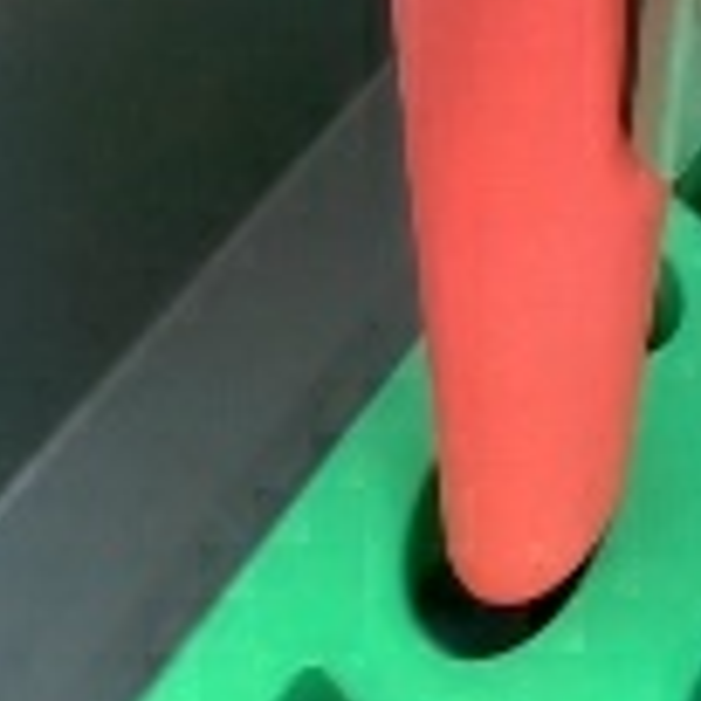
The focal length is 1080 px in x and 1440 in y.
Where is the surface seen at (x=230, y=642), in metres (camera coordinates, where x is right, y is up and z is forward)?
(-0.023, -0.044, 0.229)

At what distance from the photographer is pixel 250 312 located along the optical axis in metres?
0.320

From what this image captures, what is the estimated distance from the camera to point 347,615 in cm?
22.9

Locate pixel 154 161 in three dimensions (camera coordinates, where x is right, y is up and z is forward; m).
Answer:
(-0.053, 0.039, 0.302)

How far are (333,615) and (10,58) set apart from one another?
0.124 m

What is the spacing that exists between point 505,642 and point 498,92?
6.40 inches

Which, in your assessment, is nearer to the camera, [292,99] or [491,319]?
[491,319]

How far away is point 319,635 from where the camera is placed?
0.228m

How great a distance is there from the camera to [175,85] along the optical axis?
29.8cm

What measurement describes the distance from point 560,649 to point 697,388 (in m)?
0.058

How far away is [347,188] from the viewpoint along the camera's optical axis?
33.5cm

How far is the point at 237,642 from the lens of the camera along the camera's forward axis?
0.750ft

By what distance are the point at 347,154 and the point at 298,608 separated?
0.460 feet

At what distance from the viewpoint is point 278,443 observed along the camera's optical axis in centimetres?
30.2

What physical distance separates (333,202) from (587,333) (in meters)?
0.187

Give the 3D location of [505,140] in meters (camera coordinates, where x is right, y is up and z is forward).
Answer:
(0.018, 0.018, 0.123)

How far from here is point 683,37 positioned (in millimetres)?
109

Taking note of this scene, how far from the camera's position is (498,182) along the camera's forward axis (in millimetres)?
128

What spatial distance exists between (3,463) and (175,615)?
5.6cm
